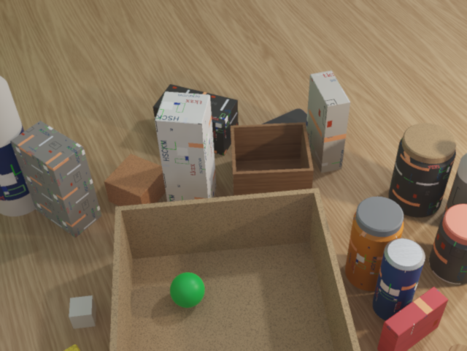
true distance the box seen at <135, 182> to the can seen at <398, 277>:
455 mm
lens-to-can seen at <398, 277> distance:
850 mm
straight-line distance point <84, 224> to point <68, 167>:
133 mm
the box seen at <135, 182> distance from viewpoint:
1068 mm
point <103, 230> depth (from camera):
1065 mm
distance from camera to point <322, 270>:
939 mm
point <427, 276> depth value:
985 mm
